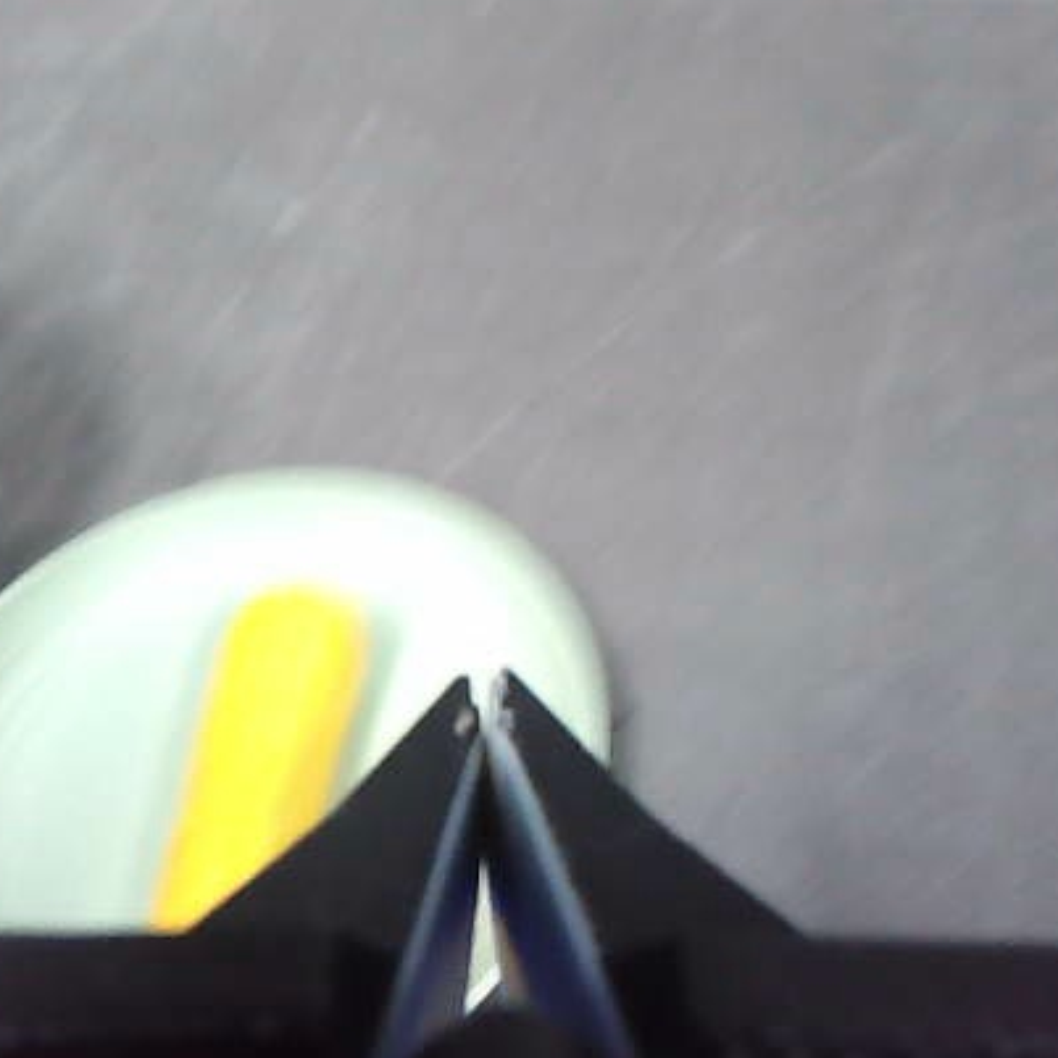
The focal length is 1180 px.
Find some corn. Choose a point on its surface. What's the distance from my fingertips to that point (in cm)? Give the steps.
Where the fingertips would meet: at (486, 704), depth ≈ 13.4 cm
Corn: at (261, 746), depth ≈ 31.3 cm
Forward = object depth − fingertip depth = 31.3 − 13.4 = 17.9 cm
Right of the fingertips ≈ -5.9 cm
Down from the fingertips ≈ 4.5 cm
Straight-line distance = √(forward² + right² + down²) = √(17.9² + (-5.9)² + 4.5²) = 19.4 cm
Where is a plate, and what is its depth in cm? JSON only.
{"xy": [22, 746], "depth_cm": 35.8}
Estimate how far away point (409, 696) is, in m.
0.367
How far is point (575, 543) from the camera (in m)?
0.413
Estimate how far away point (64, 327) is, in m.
0.515
